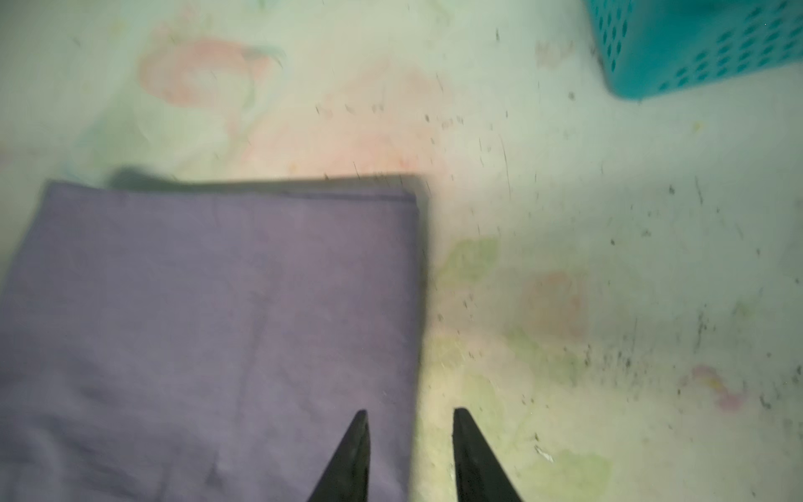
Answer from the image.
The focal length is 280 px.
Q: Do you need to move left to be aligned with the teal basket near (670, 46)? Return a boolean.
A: False
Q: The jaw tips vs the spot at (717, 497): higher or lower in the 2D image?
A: Higher
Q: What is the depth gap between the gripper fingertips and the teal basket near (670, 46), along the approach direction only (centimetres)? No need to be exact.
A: Approx. 12 centimetres
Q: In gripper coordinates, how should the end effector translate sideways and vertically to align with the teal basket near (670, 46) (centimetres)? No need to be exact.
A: Right by 14 centimetres / up by 12 centimetres
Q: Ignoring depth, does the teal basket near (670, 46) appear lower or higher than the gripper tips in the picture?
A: Higher
